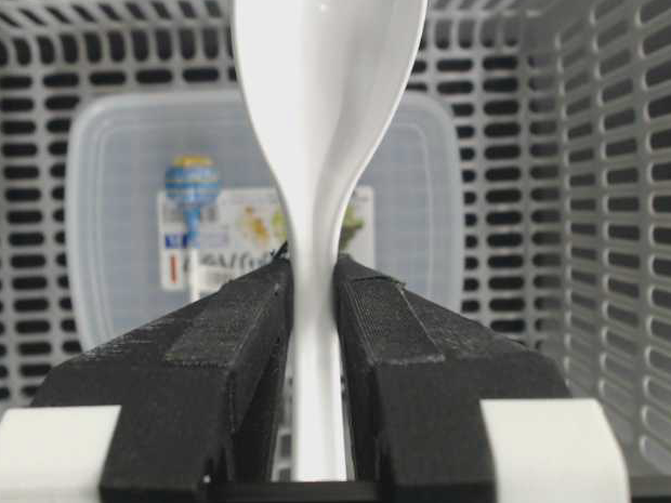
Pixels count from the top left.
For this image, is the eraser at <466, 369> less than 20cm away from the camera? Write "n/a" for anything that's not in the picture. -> n/a
